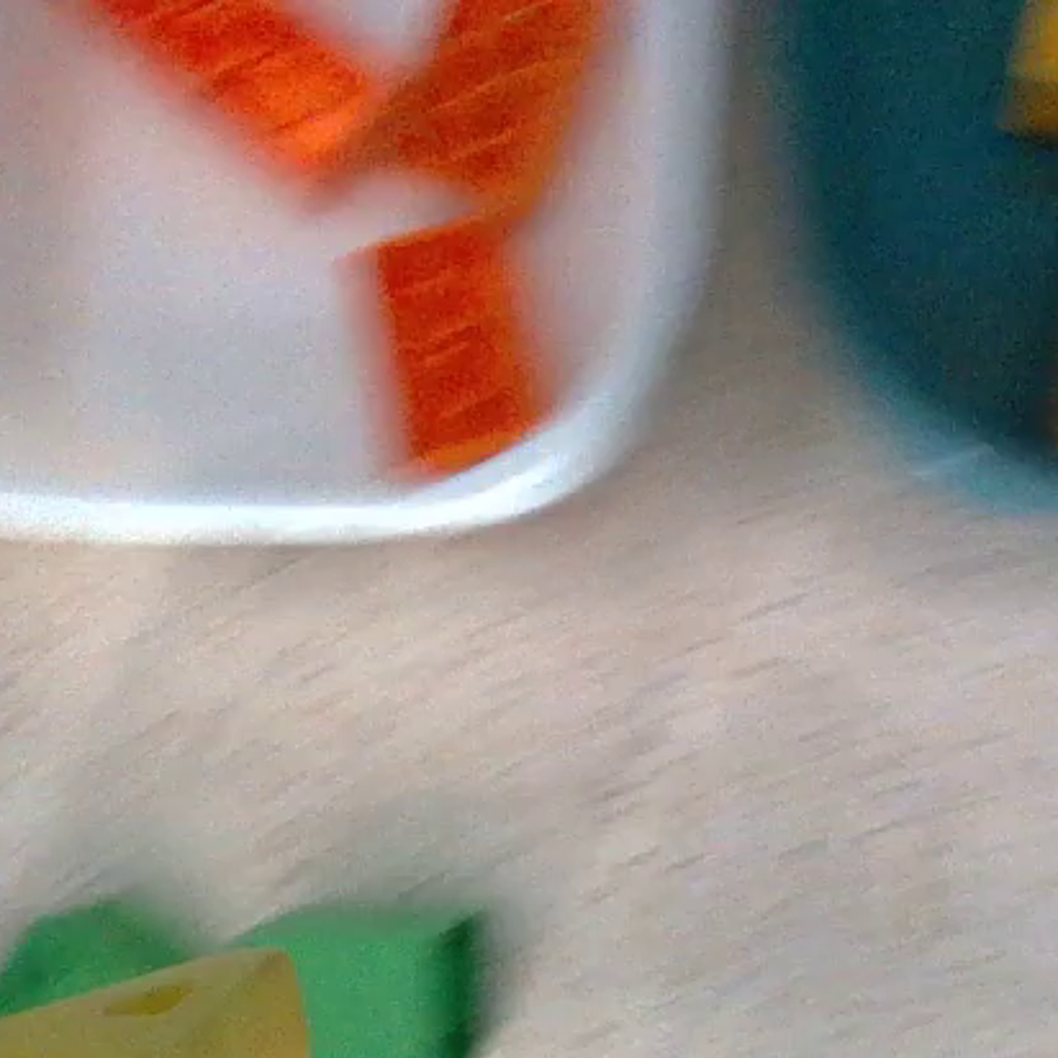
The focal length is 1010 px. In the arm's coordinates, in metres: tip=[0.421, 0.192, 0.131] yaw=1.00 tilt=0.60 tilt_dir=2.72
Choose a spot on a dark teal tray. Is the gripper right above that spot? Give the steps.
Dark teal tray: at (923, 258)
Where the gripper would land: (740, 866)
Offset right in the image: about 0.041 m
Offset up in the image: about 0.126 m
Image right, in the arm's axes = (cos(yaw), sin(yaw)) = (cos(1.00), sin(1.00)) = (0.540, 0.841)
Image up, in the arm's axes = (-sin(yaw), cos(yaw)) = (-0.841, 0.540)
Move = offset right * image right + offset up * image up = 0.041 * (0.540, 0.841) + 0.126 * (-0.841, 0.540) = (-0.084, 0.103) m
New position = tip + move = (0.421, 0.192) + (-0.084, 0.103) = (0.337, 0.295) m
Distance to move = sqrt((-0.084)^2 + 0.103^2) = 0.133 m
Lined up (within 0.02 m)? 0.133 >= 0.02, so no
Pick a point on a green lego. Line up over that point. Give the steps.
Green lego: at (371, 997)
Where the gripper would land: (740, 866)
Offset right in the image: about -0.067 m
Offset up in the image: about -0.022 m
Image right, in the arm's axes = (cos(yaw), sin(yaw)) = (cos(1.00), sin(1.00)) = (0.540, 0.841)
Image up, in the arm's axes = (-sin(yaw), cos(yaw)) = (-0.841, 0.540)
Move = offset right * image right + offset up * image up = -0.067 * (0.540, 0.841) + (-0.022) * (-0.841, 0.540) = (-0.018, -0.068) m
New position = tip + move = (0.421, 0.192) + (-0.018, -0.068) = (0.403, 0.124) m
Distance to move = sqrt((-0.018)^2 + (-0.068)^2) = 0.070 m
Already lined up (within 0.02 m)? 0.070 >= 0.02, so no
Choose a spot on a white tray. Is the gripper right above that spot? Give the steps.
White tray: at (101, 309)
Where the gripper would land: (740, 866)
Offset right in the image: about -0.146 m
Offset up in the image: about 0.126 m
Image right, in the arm's axes = (cos(yaw), sin(yaw)) = (cos(1.00), sin(1.00)) = (0.540, 0.841)
Image up, in the arm's axes = (-sin(yaw), cos(yaw)) = (-0.841, 0.540)
Move = offset right * image right + offset up * image up = -0.146 * (0.540, 0.841) + 0.126 * (-0.841, 0.540) = (-0.185, -0.055) m
New position = tip + move = (0.421, 0.192) + (-0.185, -0.055) = (0.236, 0.137) m
Distance to move = sqrt((-0.185)^2 + (-0.055)^2) = 0.193 m
Lined up (within 0.02 m)? 0.193 >= 0.02, so no
